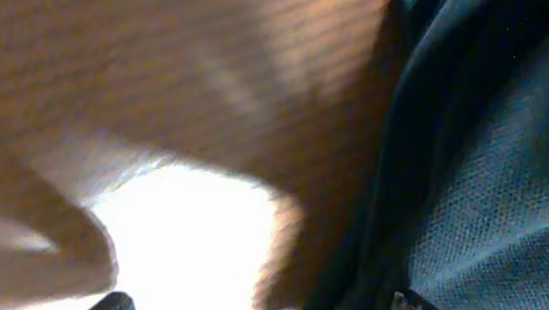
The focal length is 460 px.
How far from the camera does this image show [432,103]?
0.112 m

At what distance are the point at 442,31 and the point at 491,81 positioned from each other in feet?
0.053

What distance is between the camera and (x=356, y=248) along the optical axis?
0.120 metres

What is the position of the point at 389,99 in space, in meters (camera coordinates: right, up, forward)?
(0.029, 0.014, 0.115)

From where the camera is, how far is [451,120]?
110 millimetres

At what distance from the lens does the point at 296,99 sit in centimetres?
10.4

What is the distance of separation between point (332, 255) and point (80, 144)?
0.071 meters

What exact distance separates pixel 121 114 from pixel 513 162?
0.086 meters

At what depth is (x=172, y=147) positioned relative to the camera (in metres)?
0.095

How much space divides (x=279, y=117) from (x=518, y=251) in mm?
69

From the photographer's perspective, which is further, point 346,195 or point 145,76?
point 346,195

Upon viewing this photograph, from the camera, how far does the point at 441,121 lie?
0.365ft

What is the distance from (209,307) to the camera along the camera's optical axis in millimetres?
114

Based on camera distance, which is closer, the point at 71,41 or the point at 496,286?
the point at 71,41

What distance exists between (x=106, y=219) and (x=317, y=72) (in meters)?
0.056

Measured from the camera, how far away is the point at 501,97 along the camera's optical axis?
0.105m

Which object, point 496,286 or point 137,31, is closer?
point 137,31

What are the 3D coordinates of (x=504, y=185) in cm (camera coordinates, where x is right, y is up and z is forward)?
(5.2, -0.7, 10.5)

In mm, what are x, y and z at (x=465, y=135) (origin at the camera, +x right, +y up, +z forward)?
(44, 4, 106)

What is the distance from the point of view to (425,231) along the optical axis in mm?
105
